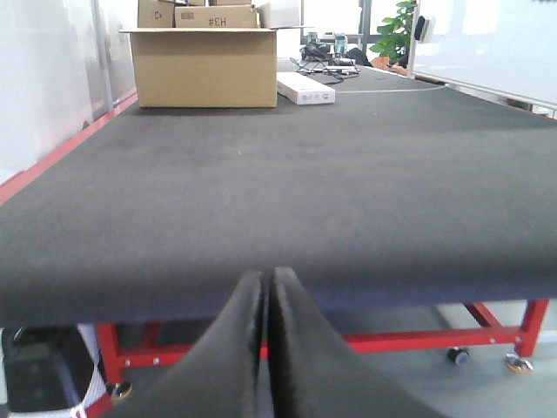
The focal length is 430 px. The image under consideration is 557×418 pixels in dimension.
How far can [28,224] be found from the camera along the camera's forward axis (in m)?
0.614

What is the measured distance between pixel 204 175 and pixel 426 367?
0.972 m

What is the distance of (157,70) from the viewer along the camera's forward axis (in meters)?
1.384

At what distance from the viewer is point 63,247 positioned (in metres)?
0.555

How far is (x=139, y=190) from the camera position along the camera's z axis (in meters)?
0.728

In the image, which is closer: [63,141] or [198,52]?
[63,141]

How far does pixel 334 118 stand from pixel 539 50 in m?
0.679

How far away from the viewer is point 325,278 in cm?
52.6

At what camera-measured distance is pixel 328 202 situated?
0.675 m

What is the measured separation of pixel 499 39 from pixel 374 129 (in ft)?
2.488

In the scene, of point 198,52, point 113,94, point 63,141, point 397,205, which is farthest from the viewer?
point 113,94

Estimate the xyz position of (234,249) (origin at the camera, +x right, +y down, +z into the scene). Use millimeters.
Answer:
(-42, 76, 550)

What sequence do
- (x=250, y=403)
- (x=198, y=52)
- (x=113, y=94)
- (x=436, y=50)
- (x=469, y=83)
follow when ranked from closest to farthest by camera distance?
1. (x=250, y=403)
2. (x=198, y=52)
3. (x=113, y=94)
4. (x=469, y=83)
5. (x=436, y=50)

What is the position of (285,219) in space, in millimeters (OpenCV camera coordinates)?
(25, 43, 619)

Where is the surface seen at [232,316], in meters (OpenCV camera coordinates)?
(-0.007, 0.026, 0.089)

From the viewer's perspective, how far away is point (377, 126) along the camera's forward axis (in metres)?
1.164

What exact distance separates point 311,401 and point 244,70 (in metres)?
1.398

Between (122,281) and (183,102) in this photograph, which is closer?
(122,281)

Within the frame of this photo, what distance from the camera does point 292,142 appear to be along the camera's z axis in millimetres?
1016

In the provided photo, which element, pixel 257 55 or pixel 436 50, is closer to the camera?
pixel 257 55

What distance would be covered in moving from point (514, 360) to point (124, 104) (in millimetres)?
1529

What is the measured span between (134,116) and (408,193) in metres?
0.904

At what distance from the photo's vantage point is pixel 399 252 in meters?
0.548
